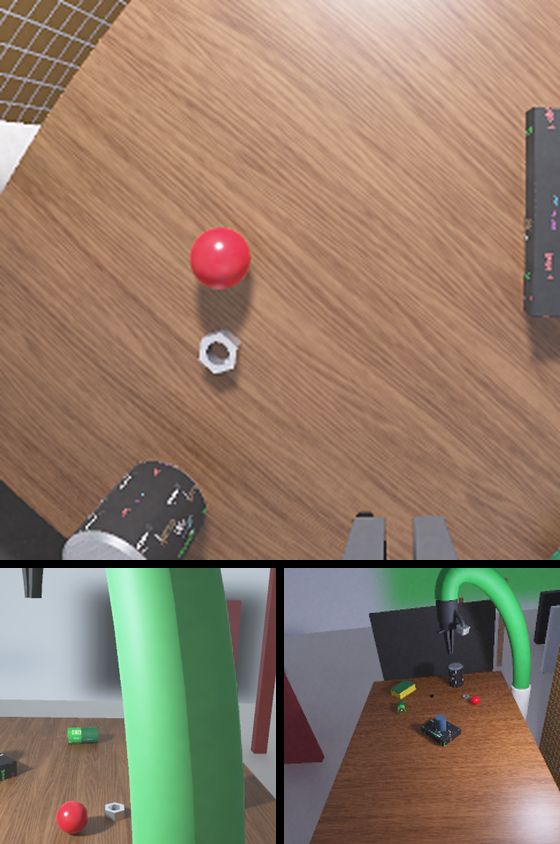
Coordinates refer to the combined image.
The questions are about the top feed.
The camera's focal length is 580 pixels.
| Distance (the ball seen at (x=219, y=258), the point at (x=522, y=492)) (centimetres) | 27.2 |
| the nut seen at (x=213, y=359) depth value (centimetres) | 40.0 |
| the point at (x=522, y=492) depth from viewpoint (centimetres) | 37.5 |
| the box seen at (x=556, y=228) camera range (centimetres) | 31.9 |
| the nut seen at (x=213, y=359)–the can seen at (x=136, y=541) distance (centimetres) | 13.5 |
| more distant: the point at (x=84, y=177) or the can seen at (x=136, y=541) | point at (x=84, y=177) |
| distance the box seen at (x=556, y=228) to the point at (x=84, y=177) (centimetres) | 32.5 |
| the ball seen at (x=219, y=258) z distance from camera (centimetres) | 35.4 |
